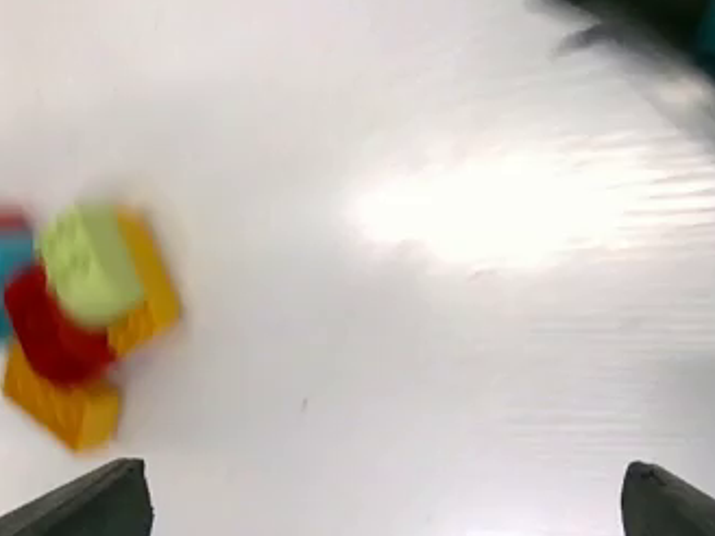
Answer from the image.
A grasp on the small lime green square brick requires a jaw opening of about 4 cm.
